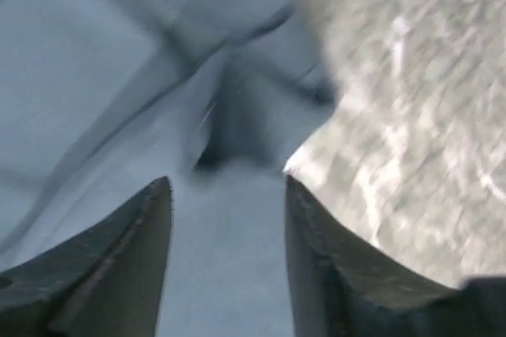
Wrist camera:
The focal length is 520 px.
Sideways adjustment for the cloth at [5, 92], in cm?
left: 10.7 centimetres

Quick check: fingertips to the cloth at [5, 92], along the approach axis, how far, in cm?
8.5 centimetres

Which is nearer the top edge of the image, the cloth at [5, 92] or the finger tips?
the cloth at [5, 92]

